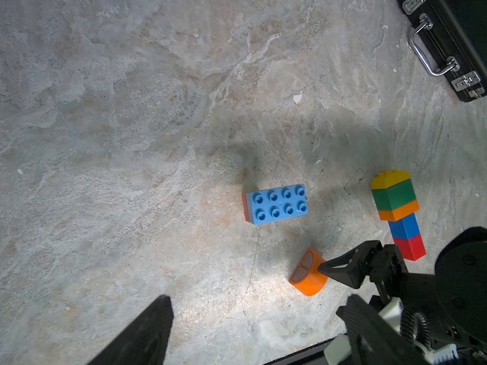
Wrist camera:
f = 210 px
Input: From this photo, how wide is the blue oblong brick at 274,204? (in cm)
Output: approx. 3.1 cm
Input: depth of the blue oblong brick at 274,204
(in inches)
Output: approx. 8.5 in
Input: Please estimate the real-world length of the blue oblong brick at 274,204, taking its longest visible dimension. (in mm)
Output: approx. 66 mm
